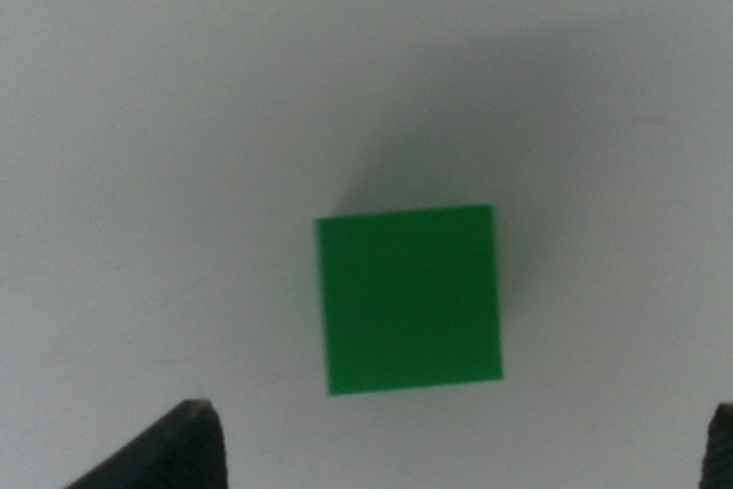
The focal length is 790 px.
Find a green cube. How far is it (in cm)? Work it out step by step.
Location: (407, 259)
Opposite edges: (404, 212), (416, 386)
Span in pixels = sqrt((416 - 404)^2 + (386 - 212)^2) = 174 px
Real span: about 4.8 cm
Distance from the camera = focal length * real span / span in pixels = 790 * 4.8 / 174 = 21.8 cm
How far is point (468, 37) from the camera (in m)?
0.26
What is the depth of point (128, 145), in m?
0.26
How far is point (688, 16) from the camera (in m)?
0.27
